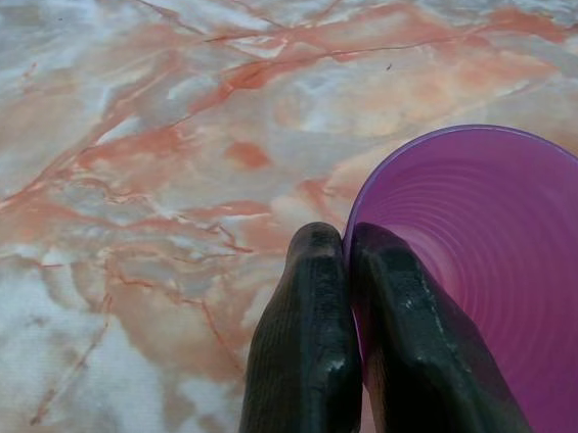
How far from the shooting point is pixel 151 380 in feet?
0.553

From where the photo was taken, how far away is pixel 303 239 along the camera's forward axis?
0.297 ft

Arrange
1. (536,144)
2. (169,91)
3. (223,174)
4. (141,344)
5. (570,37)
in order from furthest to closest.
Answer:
(570,37)
(169,91)
(223,174)
(141,344)
(536,144)

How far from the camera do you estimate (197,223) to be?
0.215 metres

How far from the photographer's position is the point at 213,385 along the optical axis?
0.167m

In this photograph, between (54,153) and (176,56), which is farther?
(176,56)

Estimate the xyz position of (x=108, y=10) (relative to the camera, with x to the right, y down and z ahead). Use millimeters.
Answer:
(-152, -174, 352)

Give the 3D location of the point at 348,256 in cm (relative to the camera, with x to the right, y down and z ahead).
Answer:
(1.3, 0.9, 9.2)

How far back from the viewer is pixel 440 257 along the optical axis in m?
0.160

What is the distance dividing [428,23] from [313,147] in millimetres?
176

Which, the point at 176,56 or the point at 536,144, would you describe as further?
the point at 176,56

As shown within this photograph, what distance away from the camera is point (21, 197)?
0.748ft

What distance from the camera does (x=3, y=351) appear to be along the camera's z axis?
0.578ft

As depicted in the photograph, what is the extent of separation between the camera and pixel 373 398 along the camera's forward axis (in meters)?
0.070

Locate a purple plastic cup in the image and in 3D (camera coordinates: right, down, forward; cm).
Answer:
[494,276], at (7.3, 2.1, 14.5)

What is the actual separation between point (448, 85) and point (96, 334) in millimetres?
262

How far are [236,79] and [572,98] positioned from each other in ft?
0.753

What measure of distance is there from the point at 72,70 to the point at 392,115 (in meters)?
0.227
